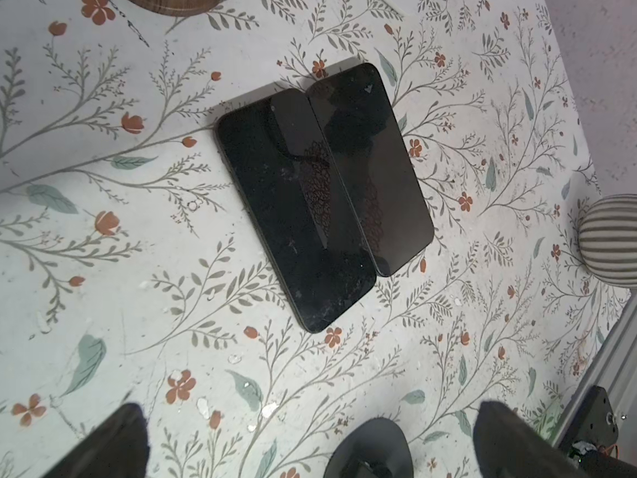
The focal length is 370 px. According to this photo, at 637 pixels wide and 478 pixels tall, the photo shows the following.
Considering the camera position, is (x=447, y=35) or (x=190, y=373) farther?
(x=447, y=35)

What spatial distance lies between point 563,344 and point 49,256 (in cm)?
48.9

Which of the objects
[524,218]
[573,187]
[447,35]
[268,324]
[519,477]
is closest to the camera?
[519,477]

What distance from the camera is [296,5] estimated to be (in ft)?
0.854

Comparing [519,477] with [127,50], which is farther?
[127,50]

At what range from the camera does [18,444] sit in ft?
0.584

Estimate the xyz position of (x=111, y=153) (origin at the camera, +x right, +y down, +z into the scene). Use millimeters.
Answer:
(-112, -44, 198)

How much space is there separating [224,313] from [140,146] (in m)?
0.103

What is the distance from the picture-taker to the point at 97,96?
0.638ft

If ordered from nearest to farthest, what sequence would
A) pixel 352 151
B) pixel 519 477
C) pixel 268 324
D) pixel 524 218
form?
pixel 519 477, pixel 268 324, pixel 352 151, pixel 524 218

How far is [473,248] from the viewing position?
0.355 m

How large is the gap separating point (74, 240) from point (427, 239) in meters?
0.246

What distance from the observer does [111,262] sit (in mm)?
198

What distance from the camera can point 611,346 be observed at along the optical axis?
1.610ft

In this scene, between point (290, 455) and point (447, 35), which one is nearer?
point (290, 455)

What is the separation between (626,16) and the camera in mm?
442

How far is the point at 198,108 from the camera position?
0.730 feet

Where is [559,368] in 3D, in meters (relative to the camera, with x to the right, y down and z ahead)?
(0.268, 0.134, 0.425)

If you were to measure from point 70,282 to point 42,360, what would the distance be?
36mm

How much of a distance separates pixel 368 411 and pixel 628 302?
46.7cm

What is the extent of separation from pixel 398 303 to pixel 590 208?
0.312 meters

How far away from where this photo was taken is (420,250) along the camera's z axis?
307 mm

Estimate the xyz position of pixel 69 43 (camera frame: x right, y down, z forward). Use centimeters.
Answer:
(-13.1, -9.7, 18.8)
